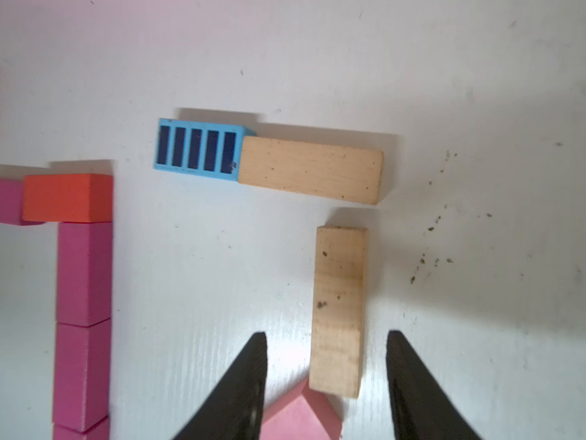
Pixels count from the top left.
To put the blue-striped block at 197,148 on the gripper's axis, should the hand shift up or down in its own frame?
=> Up.
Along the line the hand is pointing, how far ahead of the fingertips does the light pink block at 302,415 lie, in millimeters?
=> 14 millimetres.
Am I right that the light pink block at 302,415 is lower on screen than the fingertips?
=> Yes.
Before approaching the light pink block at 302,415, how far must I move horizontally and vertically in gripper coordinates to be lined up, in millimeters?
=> 11 millimetres left, 67 millimetres down.
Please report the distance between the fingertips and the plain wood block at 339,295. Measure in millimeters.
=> 35 millimetres.
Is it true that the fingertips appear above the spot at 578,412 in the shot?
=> Yes.
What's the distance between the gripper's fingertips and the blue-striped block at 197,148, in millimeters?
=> 116 millimetres.
